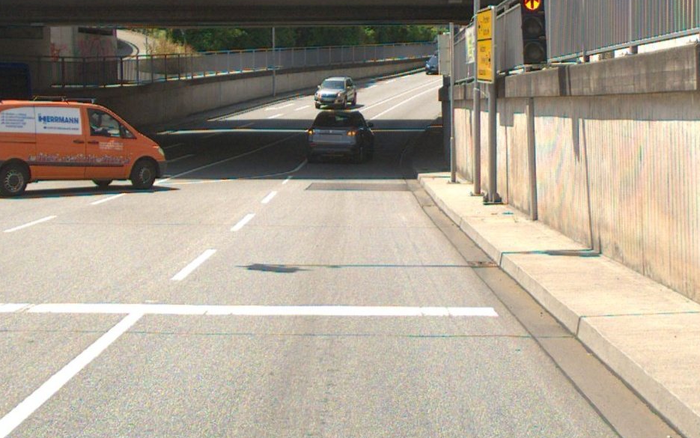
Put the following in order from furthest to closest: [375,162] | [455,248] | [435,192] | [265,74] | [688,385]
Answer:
1. [265,74]
2. [375,162]
3. [435,192]
4. [455,248]
5. [688,385]

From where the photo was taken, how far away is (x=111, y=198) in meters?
24.6

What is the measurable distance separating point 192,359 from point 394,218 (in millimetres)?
12305

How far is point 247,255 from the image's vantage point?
1463 centimetres

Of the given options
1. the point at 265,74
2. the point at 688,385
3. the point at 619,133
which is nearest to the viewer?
the point at 688,385

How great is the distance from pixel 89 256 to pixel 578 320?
6.93 m

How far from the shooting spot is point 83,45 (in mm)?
58914

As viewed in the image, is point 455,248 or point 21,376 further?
point 455,248

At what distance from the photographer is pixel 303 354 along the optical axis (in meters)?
8.29

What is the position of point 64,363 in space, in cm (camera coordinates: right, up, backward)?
(-187, -90, -805)

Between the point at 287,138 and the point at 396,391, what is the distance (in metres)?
43.8

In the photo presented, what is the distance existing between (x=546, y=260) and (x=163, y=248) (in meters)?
5.15

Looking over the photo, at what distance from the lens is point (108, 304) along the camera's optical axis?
10.6 m

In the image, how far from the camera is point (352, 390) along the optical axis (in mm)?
7205

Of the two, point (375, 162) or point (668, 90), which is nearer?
point (668, 90)

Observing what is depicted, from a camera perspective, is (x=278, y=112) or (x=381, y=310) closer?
(x=381, y=310)

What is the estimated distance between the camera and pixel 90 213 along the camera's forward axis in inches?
829

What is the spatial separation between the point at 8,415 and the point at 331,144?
31042 millimetres

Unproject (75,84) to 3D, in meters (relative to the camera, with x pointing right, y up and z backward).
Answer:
(-10.95, 5.14, -48.29)

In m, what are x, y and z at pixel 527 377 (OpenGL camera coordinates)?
(1.09, -0.93, -7.47)

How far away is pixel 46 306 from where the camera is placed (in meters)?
10.5

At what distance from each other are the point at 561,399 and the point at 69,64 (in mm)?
43013

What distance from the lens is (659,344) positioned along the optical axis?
25.5ft
